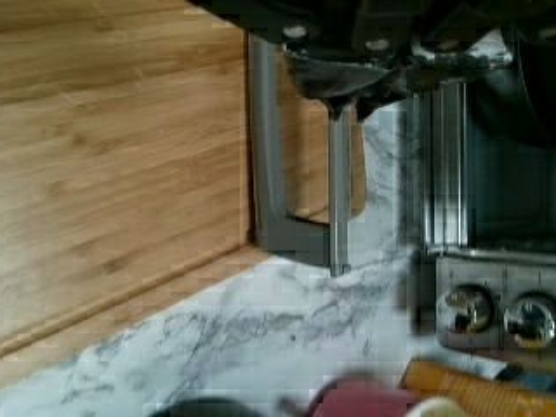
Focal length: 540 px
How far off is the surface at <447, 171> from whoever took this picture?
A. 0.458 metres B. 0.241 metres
A.

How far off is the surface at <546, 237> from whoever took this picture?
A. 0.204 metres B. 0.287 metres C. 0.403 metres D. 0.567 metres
D.

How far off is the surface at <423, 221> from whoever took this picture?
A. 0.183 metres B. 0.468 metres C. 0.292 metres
B.

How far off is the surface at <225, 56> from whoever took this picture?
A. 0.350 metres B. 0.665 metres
A.

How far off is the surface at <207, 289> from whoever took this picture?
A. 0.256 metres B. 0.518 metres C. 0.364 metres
C.

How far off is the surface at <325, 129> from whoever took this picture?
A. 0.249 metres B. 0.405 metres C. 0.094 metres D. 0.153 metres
B.

